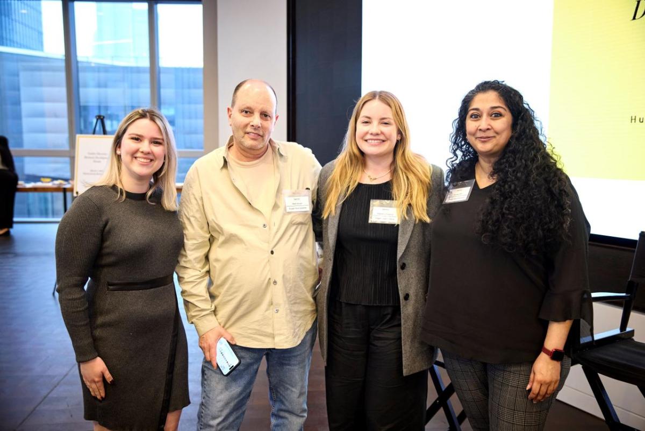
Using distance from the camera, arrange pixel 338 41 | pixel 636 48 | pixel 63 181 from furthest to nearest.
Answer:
1. pixel 63 181
2. pixel 338 41
3. pixel 636 48

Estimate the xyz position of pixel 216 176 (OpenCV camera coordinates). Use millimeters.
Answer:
(-400, -146, 1732)

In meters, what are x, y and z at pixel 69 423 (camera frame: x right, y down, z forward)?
(-1.43, 1.18, 2.60)

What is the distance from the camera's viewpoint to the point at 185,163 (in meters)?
9.53

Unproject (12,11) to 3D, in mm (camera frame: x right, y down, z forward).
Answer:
(-6036, -3961, 8938)

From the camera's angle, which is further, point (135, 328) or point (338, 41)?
point (338, 41)

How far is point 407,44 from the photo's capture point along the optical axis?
359 cm

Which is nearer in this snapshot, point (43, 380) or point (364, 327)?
point (364, 327)

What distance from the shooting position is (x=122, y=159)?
1.67m

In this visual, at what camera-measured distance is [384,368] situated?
1690 millimetres

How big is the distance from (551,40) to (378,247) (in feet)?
5.82

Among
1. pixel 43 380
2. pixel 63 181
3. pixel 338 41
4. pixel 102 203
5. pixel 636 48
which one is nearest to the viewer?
pixel 102 203

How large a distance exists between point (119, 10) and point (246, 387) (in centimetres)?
939

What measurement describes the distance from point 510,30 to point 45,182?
890cm

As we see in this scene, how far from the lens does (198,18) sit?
30.3 ft

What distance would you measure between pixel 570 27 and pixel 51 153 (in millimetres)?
9385

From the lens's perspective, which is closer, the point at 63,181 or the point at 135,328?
the point at 135,328

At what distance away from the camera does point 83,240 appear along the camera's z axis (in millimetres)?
1522

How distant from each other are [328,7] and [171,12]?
5658mm

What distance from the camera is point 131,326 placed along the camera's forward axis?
63.7 inches

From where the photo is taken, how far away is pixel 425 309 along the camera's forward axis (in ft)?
5.40

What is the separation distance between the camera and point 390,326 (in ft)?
5.55

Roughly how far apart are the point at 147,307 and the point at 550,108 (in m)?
2.34
